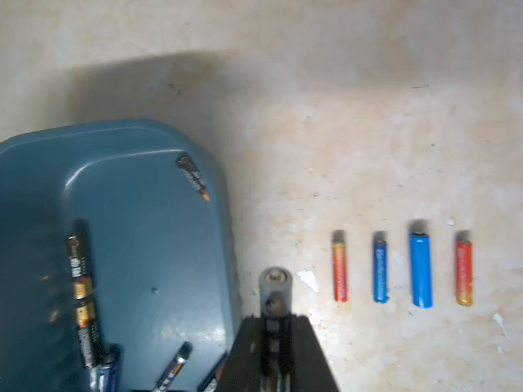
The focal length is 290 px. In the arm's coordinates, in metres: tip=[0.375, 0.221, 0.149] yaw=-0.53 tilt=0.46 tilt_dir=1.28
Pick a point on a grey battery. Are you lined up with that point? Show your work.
Grey battery: at (274, 281)
Where the gripper would land: (263, 335)
Error right in the image ~ 0.004 m
Error up in the image ~ 0.020 m
Image right, in the arm's axes = (cos(yaw), sin(yaw)) = (cos(-0.53), sin(-0.53)) = (0.863, -0.506)
Image up, in the arm's axes = (-sin(yaw), cos(yaw)) = (0.506, 0.863)
Move = error right * image right + error up * image up = 0.004 * (0.863, -0.506) + 0.020 * (0.506, 0.863) = (0.014, 0.015) m
New position = tip + move = (0.375, 0.221) + (0.014, 0.015) = (0.389, 0.236) m
Length of the move = sqrt(0.014**2 + 0.015**2) = 0.021 m
Lined up (within 0.02 m)? 0.021 >= 0.02, so no
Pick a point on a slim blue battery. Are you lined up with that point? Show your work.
Slim blue battery: at (380, 270)
Where the gripper would land: (263, 335)
Error right in the image ~ 0.071 m
Error up in the image ~ -0.021 m, ignoring height (the point only appears above the landing spot because of the viewpoint)
Image right, in the arm's axes = (cos(yaw), sin(yaw)) = (cos(-0.53), sin(-0.53)) = (0.863, -0.506)
Image up, in the arm's axes = (-sin(yaw), cos(yaw)) = (0.506, 0.863)
Move = error right * image right + error up * image up = 0.071 * (0.863, -0.506) + (-0.021) * (0.506, 0.863) = (0.051, -0.054) m
New position = tip + move = (0.375, 0.221) + (0.051, -0.054) = (0.426, 0.167) m
Length of the move = sqrt(0.051**2 + (-0.054)**2) = 0.074 m
Lined up (within 0.02 m)? 0.074 >= 0.02, so no
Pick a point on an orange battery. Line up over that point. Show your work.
Orange battery: at (340, 268)
Where the gripper would land: (263, 335)
Error right in the image ~ 0.042 m
Error up in the image ~ -0.021 m, ignoring height (the point only appears above the landing spot because of the viewpoint)
Image right, in the arm's axes = (cos(yaw), sin(yaw)) = (cos(-0.53), sin(-0.53)) = (0.863, -0.506)
Image up, in the arm's axes = (-sin(yaw), cos(yaw)) = (0.506, 0.863)
Move = error right * image right + error up * image up = 0.042 * (0.863, -0.506) + (-0.021) * (0.506, 0.863) = (0.026, -0.039) m
New position = tip + move = (0.375, 0.221) + (0.026, -0.039) = (0.401, 0.182) m
Length of the move = sqrt(0.026**2 + (-0.039)**2) = 0.047 m
Lined up before moving (within 0.02 m)? 0.047 >= 0.02, so no
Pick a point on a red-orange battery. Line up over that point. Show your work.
Red-orange battery: at (463, 268)
Where the gripper would land: (263, 335)
Error right in the image ~ 0.129 m
Error up in the image ~ -0.018 m, ignoring height (the point only appears above the landing spot because of the viewpoint)
Image right, in the arm's axes = (cos(yaw), sin(yaw)) = (cos(-0.53), sin(-0.53)) = (0.863, -0.506)
Image up, in the arm's axes = (-sin(yaw), cos(yaw)) = (0.506, 0.863)
Move = error right * image right + error up * image up = 0.129 * (0.863, -0.506) + (-0.018) * (0.506, 0.863) = (0.102, -0.081) m
New position = tip + move = (0.375, 0.221) + (0.102, -0.081) = (0.477, 0.140) m
Length of the move = sqrt(0.102**2 + (-0.081)**2) = 0.130 m
Lined up before moving (within 0.02 m)? 0.130 >= 0.02, so no
